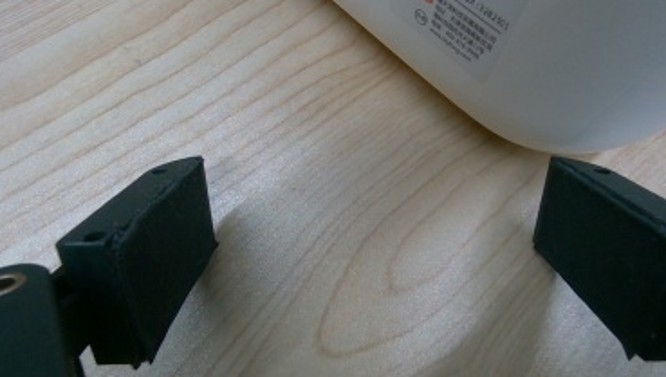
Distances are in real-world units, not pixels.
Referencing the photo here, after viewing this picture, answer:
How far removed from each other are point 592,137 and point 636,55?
0.02 meters

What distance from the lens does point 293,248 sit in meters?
0.11

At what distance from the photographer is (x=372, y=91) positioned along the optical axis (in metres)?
0.13

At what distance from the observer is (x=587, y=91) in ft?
0.27

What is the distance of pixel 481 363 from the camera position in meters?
0.10

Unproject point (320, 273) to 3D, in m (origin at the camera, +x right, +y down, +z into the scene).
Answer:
(-0.003, 0.023, 0.108)

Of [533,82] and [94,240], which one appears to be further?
[533,82]

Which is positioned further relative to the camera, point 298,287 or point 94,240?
point 298,287

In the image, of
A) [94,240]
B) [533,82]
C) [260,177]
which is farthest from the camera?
[260,177]

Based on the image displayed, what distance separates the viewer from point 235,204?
11.5 centimetres

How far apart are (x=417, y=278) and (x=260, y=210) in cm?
4.9

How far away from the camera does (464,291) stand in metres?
0.11

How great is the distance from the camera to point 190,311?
4.14 inches

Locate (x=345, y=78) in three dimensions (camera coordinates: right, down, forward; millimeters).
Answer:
(4, -36, 130)

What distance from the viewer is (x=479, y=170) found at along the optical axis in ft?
0.39

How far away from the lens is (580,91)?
3.28 inches

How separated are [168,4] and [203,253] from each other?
0.10 meters

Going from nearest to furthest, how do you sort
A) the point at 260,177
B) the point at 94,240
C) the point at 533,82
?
the point at 94,240
the point at 533,82
the point at 260,177

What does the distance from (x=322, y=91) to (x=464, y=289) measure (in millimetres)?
75

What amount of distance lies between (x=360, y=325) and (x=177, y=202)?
0.06m

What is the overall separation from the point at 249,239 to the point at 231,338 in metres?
0.03

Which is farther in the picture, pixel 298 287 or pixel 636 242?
pixel 298 287

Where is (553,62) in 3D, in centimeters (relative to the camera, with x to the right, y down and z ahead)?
(4.7, -2.7, 8.2)
